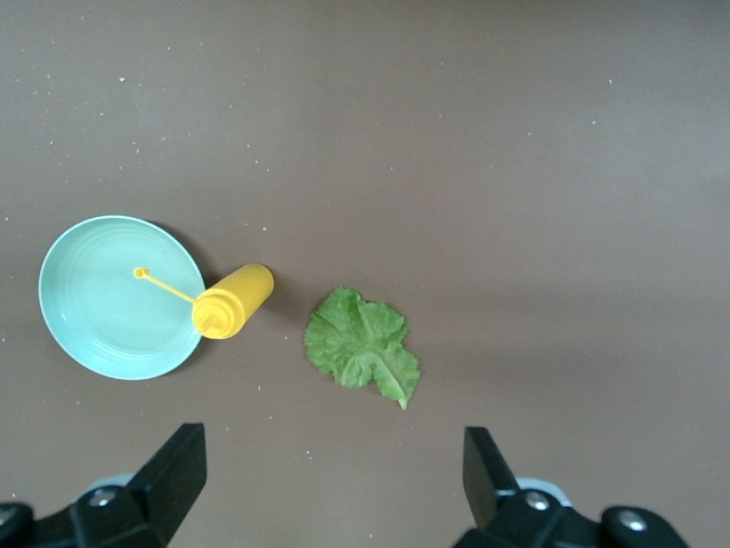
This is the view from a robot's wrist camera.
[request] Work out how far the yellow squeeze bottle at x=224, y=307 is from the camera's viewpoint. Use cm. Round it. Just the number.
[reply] 39
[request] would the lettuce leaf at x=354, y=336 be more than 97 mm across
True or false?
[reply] true
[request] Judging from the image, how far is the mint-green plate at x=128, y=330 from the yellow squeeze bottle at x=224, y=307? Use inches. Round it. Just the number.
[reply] 9
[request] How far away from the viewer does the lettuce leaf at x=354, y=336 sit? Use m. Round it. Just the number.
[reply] 0.54
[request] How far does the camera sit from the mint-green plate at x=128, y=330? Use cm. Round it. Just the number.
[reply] 54
